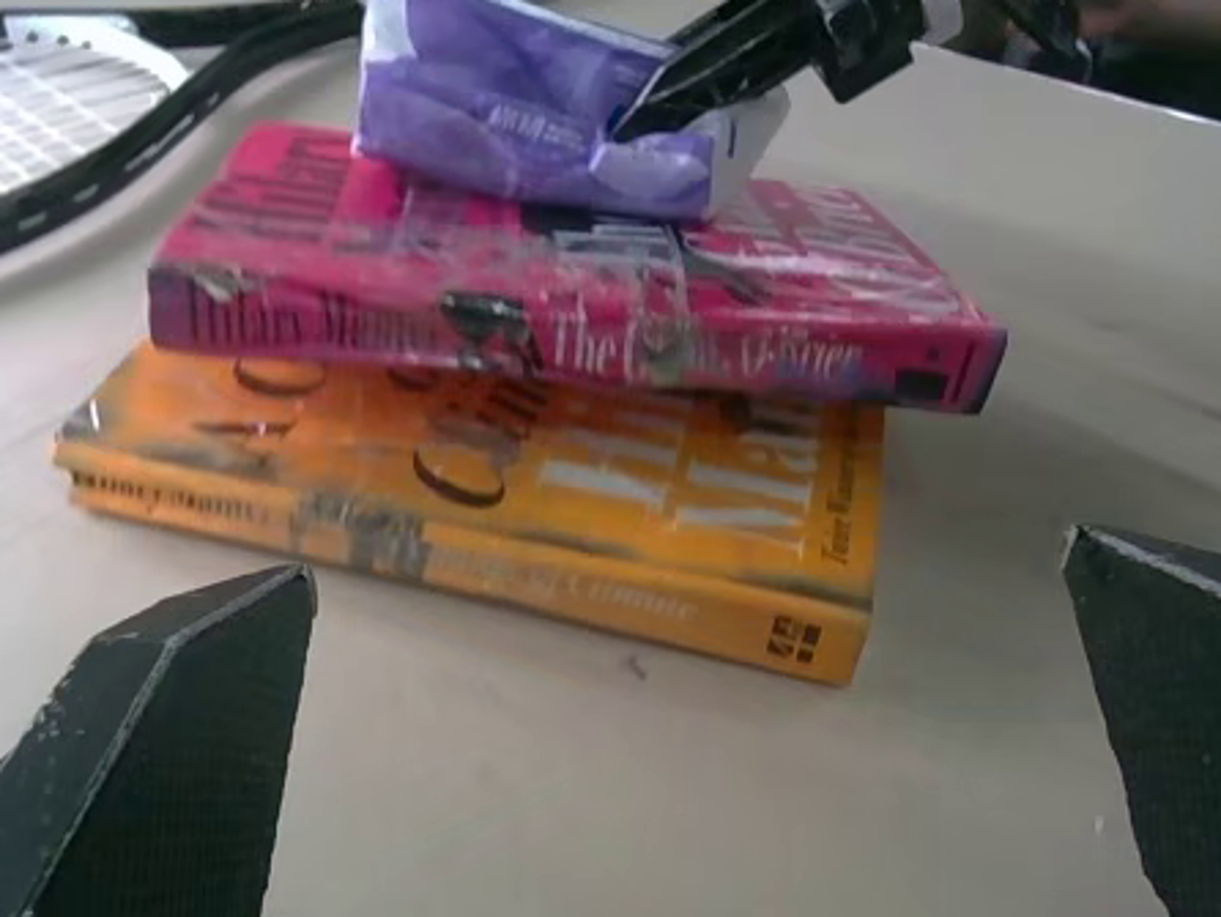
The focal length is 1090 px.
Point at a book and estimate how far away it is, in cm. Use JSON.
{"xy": [707, 524], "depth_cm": 28.7}
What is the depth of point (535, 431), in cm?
31.1
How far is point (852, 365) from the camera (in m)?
0.28
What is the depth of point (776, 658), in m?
0.27
